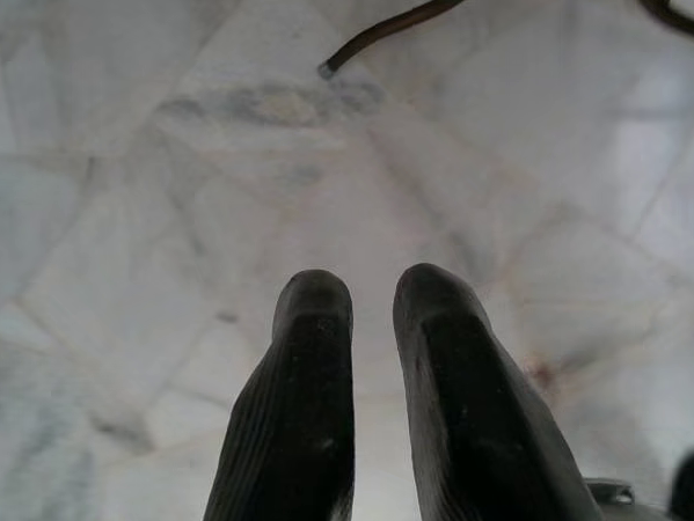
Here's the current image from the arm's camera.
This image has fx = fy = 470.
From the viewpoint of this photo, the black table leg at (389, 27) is 66 cm away.
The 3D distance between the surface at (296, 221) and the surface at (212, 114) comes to 26 cm.
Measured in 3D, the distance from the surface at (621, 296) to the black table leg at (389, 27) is 48 cm.
